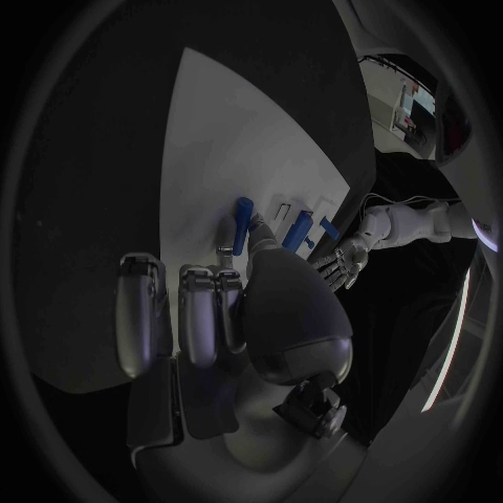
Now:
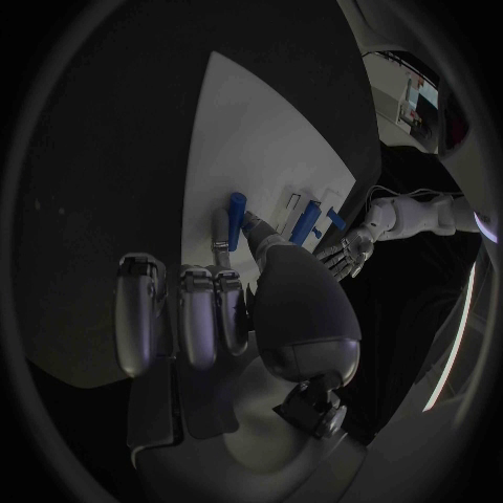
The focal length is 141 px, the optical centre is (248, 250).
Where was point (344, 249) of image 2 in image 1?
[338, 259]
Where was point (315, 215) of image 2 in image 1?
[307, 225]
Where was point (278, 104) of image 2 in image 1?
[265, 106]
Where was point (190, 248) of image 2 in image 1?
[171, 262]
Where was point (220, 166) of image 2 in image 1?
[201, 174]
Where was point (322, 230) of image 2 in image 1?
[314, 239]
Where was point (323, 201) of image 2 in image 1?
[315, 211]
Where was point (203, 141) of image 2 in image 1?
[181, 148]
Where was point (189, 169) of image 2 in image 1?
[166, 178]
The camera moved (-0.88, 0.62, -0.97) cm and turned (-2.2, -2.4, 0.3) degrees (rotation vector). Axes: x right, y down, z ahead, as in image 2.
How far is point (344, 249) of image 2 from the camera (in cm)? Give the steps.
Same point in image 1: (338, 259)
Lens distortion: too large to triangulate
Estimated depth ≈ 35.7 cm
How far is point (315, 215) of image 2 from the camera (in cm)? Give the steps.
Same point in image 1: (307, 225)
Lens distortion: too large to triangulate
Estimated depth ≈ 18.2 cm
